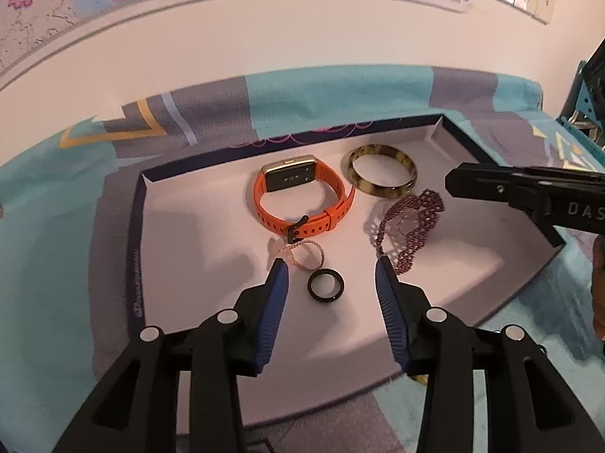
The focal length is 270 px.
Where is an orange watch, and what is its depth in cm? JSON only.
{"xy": [297, 171], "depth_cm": 20.3}
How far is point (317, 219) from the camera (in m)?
0.173
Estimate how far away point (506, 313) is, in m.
0.150
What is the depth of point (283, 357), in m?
0.128
